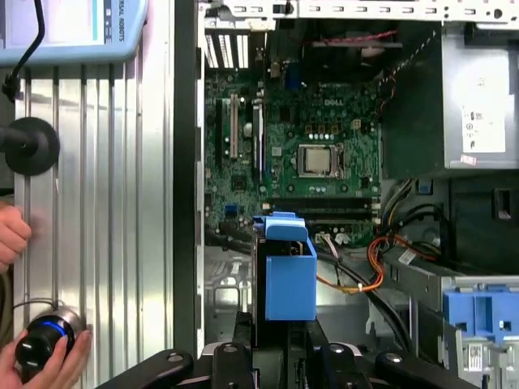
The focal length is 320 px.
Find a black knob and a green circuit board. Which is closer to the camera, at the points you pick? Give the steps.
Black knob: at (35, 348), depth ≈ 39.6 cm
Green circuit board: at (319, 146), depth ≈ 44.1 cm
Depths: 39.6 < 44.1
Closer to the camera: black knob
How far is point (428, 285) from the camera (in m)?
0.325
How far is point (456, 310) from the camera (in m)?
0.291
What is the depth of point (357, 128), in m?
0.446
